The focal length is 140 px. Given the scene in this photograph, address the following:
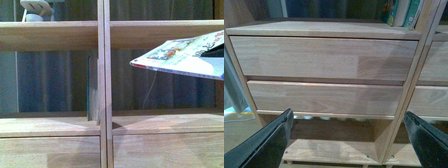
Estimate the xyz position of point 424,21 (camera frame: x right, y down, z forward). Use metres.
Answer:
(0.236, -0.172, 0.369)

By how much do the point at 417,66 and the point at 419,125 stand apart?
1.334 feet

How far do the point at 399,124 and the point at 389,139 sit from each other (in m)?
0.100

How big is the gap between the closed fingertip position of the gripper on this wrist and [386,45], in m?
0.351

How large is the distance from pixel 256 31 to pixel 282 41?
0.257 feet

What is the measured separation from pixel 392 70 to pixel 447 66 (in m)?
0.166

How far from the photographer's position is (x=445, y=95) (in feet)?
1.583

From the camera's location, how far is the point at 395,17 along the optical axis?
0.455m

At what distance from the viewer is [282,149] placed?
0.284 feet

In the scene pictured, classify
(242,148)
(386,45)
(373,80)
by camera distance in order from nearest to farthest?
(242,148), (386,45), (373,80)

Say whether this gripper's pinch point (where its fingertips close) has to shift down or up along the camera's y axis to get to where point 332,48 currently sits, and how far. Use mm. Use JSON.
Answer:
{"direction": "up", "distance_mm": 131}

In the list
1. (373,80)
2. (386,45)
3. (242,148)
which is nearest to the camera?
(242,148)

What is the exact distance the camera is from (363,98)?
502 mm

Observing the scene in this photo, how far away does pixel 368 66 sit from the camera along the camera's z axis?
0.432 m

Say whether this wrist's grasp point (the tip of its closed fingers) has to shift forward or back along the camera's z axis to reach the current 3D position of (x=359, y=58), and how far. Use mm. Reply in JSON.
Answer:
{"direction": "forward", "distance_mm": 317}

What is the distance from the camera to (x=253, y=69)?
46.2cm

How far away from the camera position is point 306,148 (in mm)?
782

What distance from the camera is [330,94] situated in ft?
1.636

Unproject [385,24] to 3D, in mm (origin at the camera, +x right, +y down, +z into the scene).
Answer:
(179, -222, 503)

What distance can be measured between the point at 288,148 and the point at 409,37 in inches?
30.74

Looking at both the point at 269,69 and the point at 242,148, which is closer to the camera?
the point at 242,148

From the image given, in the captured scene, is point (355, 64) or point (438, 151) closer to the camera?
point (438, 151)

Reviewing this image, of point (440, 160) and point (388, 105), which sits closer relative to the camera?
point (440, 160)

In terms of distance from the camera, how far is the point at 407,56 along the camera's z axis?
1.348 ft

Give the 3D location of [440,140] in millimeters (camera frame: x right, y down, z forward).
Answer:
(54, 28, 71)

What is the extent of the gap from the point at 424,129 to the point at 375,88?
40.4 centimetres

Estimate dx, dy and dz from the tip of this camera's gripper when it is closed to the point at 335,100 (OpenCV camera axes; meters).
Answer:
(-0.012, 0.030, 0.409)
